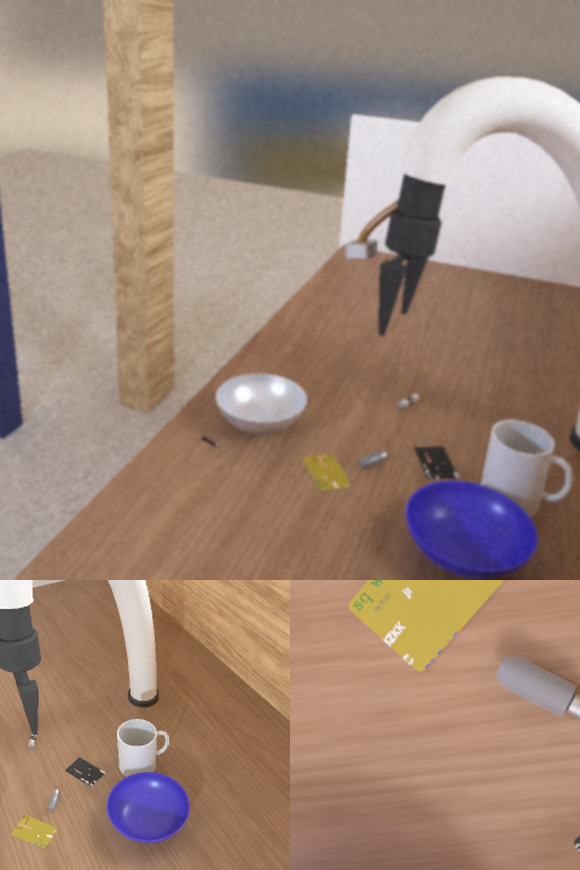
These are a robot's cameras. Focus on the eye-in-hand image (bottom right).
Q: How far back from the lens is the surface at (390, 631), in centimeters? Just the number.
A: 35.6
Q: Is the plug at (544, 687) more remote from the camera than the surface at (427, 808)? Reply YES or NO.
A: NO
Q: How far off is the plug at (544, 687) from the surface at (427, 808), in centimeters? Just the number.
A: 10.4
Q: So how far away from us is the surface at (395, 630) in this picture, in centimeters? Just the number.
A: 35.5
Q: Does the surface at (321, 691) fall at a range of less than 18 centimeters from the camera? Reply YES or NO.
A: NO
